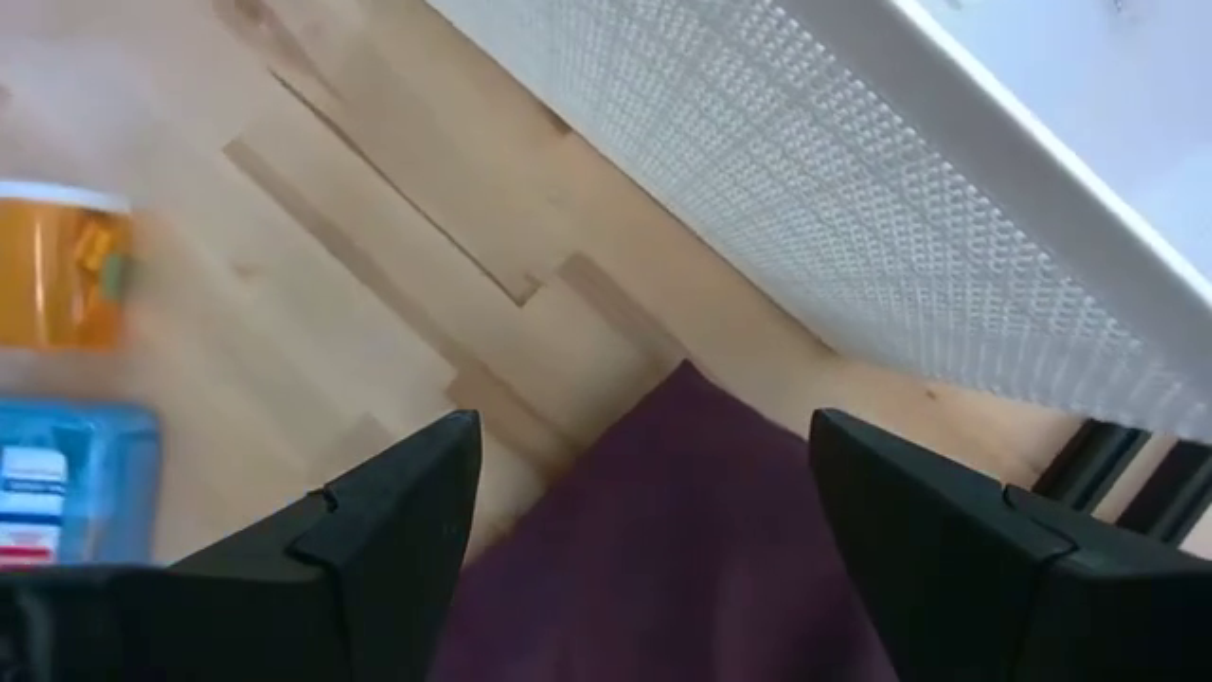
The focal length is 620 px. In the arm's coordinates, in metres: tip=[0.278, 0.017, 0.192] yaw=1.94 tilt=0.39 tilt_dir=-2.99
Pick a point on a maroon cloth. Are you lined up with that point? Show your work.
Maroon cloth: pixel (663, 512)
Going straight down, the gripper lands at: (590, 389)
Offset right in the image: about 0.027 m
Offset up in the image: about -0.048 m
Image right, in the arm's axes = (cos(yaw), sin(yaw)) = (cos(1.94), sin(1.94)) = (-0.361, 0.933)
Image up, in the arm's axes = (-sin(yaw), cos(yaw)) = (-0.933, -0.361)
Move = offset right * image right + offset up * image up = 0.027 * (-0.361, 0.933) + (-0.048) * (-0.933, -0.361) = (0.035, 0.043) m
Goal = tip + move = (0.278, 0.017) + (0.035, 0.043) = (0.313, 0.060) m
Length of the move = sqrt(0.035^2 + 0.043^2) = 0.055 m
Lined up (within 0.02 m)? 0.055 >= 0.02, so no
